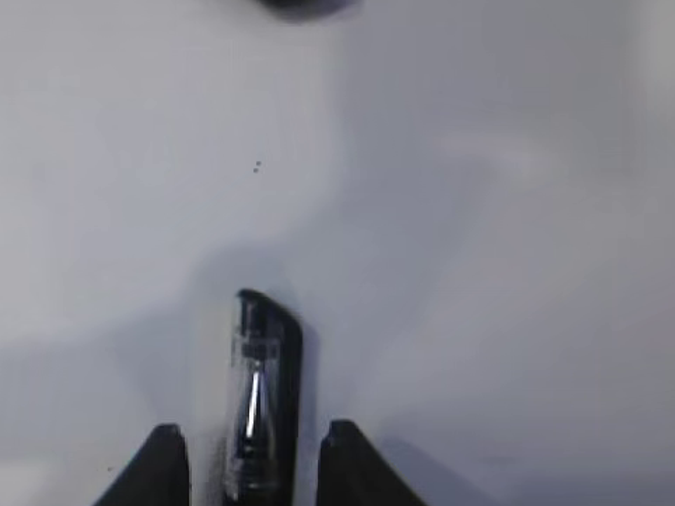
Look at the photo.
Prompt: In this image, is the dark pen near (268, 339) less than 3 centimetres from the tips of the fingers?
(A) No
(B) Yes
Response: (B)

